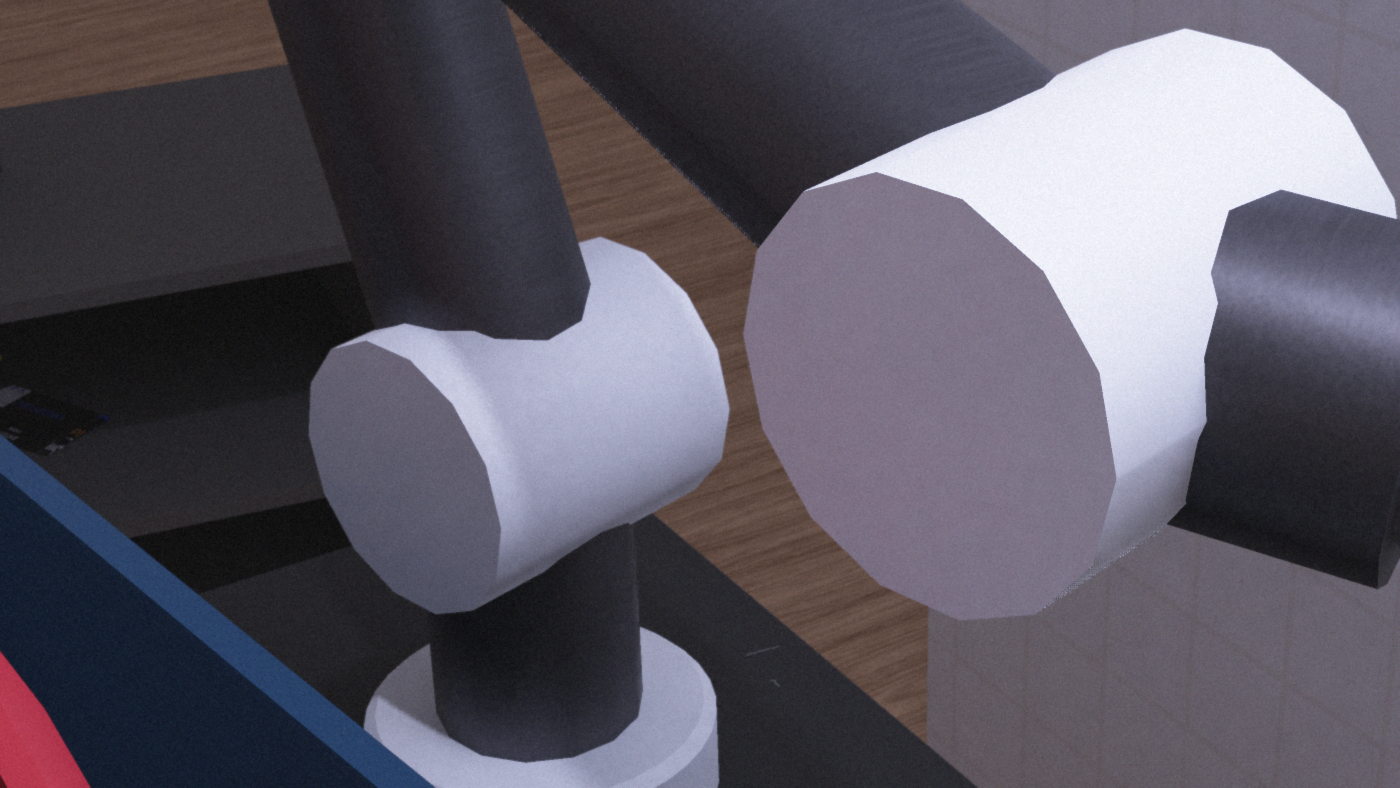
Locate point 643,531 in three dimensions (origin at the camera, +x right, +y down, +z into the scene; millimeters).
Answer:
(-22, 53, 1012)

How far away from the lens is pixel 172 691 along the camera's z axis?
66.8 centimetres

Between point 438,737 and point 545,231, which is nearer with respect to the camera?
point 545,231

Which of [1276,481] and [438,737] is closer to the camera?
[1276,481]

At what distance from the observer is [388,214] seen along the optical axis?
29.79 inches

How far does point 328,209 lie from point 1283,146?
3.363ft

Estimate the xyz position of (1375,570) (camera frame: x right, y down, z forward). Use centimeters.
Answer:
(12.2, 3.2, 47.0)

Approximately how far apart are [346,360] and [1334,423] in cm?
38.1

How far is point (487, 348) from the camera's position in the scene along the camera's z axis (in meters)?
0.76

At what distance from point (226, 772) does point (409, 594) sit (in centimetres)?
14.3

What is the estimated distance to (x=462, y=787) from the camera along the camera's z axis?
0.81 meters

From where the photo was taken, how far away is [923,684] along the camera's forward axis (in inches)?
90.73

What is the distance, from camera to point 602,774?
814 mm

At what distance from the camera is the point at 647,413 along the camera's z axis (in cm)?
78.0

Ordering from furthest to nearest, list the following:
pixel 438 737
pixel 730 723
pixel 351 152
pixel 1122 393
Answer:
pixel 730 723, pixel 438 737, pixel 351 152, pixel 1122 393

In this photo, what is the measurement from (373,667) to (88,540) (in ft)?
0.85

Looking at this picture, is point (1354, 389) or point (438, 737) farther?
point (438, 737)

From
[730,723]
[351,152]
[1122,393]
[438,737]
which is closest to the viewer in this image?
[1122,393]

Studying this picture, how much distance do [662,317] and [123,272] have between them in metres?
0.68

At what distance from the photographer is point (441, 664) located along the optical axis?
32.37 inches

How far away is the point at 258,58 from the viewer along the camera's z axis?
3.77 meters

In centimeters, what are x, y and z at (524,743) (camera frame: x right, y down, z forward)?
(-5.5, 11.0, 81.7)
